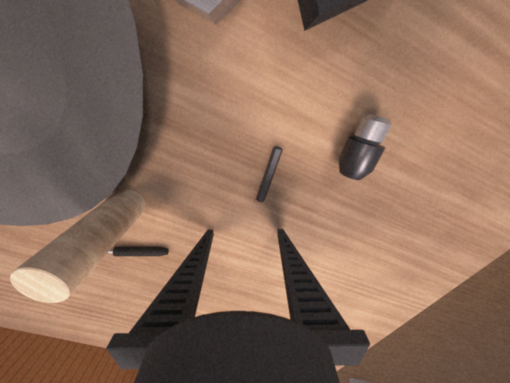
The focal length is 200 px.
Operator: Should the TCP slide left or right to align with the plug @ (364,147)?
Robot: right
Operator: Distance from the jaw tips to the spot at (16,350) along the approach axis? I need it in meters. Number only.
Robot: 0.036
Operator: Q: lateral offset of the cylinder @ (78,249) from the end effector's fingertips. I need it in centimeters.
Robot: left: 7.5
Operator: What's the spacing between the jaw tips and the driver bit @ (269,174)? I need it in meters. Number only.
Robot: 0.052
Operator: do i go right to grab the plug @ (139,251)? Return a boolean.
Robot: false
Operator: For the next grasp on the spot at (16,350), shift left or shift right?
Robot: left
